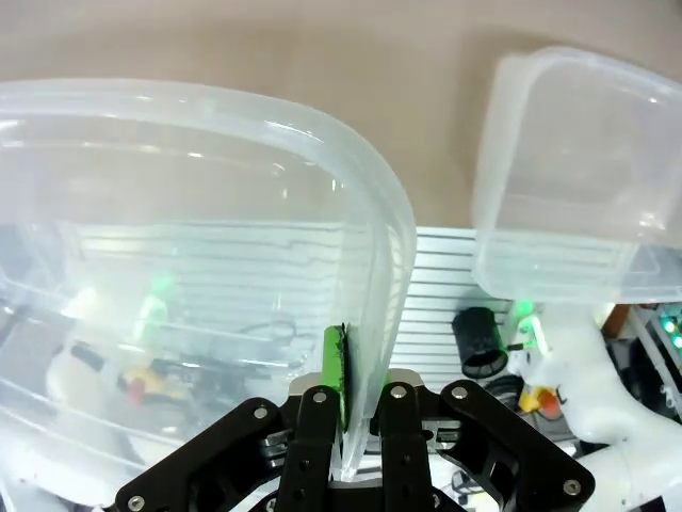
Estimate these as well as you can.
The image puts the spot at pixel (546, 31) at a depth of 25.4 cm.
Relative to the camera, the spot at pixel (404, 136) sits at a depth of 32.7 cm.
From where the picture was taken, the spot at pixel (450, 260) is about 59.4 cm away.
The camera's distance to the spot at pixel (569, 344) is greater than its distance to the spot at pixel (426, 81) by 27.3 cm.
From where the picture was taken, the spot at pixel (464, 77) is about 29.0 cm away.
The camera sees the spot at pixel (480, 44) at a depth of 27.0 cm.
